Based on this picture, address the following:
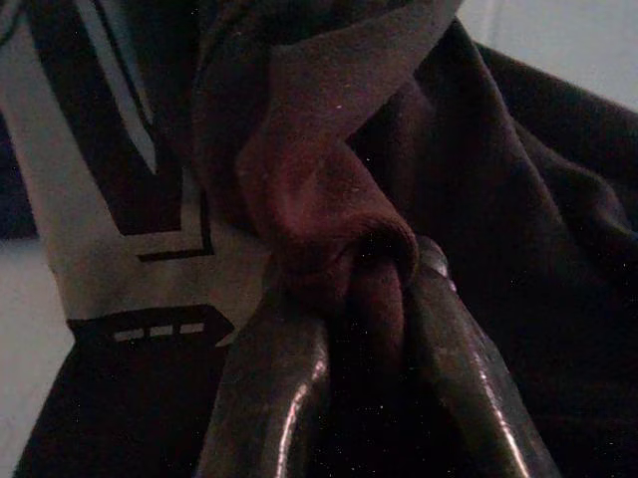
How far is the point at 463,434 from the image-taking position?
0.05 metres

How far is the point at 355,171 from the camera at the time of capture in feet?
0.23

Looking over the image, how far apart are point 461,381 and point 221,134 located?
55 mm

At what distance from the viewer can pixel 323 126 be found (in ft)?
0.20

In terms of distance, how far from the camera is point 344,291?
0.06 m

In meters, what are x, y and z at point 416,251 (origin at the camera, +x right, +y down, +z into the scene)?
(0.015, 0.002, 0.064)

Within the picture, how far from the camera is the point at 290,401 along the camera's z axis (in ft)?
0.18

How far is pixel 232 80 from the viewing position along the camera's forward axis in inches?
2.70

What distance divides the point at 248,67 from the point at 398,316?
48mm

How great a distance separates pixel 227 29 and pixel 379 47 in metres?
0.03

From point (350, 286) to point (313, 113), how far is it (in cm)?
2.7

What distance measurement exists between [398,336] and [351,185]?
0.03 m

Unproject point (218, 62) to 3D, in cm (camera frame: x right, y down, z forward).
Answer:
(-1.8, -3.1, 7.1)

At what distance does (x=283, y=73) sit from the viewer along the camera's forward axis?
0.06m

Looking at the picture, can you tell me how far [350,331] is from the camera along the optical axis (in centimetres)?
6.3

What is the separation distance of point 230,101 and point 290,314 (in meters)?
0.04

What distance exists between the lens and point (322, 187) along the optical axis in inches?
2.57

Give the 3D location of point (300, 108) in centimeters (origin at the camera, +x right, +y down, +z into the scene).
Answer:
(-0.3, -1.9, 6.1)
